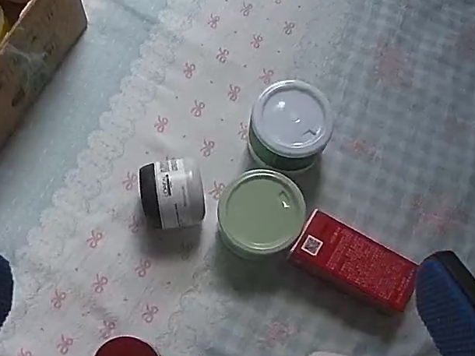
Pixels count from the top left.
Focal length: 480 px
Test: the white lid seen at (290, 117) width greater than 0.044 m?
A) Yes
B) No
A
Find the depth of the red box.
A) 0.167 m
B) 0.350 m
B
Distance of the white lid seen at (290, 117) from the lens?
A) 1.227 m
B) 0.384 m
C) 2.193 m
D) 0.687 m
B
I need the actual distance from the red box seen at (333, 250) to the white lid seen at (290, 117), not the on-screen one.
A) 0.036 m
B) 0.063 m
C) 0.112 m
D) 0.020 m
C
